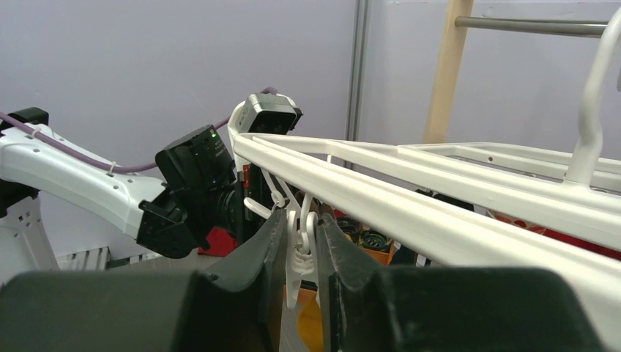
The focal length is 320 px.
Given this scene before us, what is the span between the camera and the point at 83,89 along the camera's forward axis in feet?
2.191

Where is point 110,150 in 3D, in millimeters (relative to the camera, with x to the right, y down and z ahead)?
(-460, -69, 740)

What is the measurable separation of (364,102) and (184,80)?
0.488 metres

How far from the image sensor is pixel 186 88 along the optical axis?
0.748 m

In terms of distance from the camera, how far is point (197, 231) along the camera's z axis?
351 millimetres

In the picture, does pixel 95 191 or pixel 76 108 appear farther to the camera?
pixel 76 108

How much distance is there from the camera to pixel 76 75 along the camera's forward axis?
653 mm

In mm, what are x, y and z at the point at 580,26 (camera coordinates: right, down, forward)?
(195, -110, 224)

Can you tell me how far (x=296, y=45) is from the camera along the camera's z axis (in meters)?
0.811

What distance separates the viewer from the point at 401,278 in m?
0.034

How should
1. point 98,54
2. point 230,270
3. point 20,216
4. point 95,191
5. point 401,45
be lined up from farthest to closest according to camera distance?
1. point 401,45
2. point 98,54
3. point 20,216
4. point 95,191
5. point 230,270

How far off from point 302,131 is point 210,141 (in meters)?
0.614

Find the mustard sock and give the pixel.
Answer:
(309,326)

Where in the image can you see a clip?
(301, 253)

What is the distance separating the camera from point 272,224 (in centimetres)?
12.4

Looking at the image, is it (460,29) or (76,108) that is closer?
(460,29)

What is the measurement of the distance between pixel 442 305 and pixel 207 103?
0.820 meters

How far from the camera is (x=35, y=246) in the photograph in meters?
0.442

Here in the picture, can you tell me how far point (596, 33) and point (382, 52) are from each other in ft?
2.065
